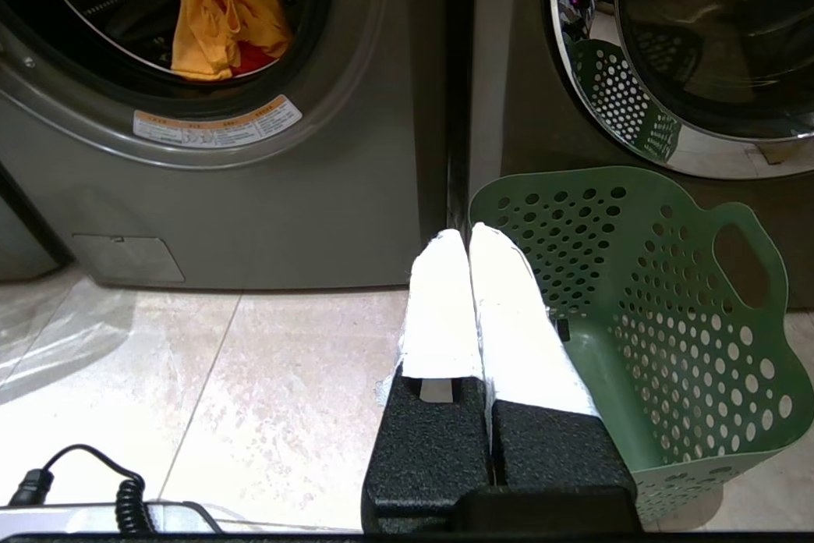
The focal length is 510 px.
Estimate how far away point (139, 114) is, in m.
0.707
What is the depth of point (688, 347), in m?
0.641
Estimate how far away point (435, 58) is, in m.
0.641
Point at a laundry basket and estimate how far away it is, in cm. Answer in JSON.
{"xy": [673, 309], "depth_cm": 66.7}
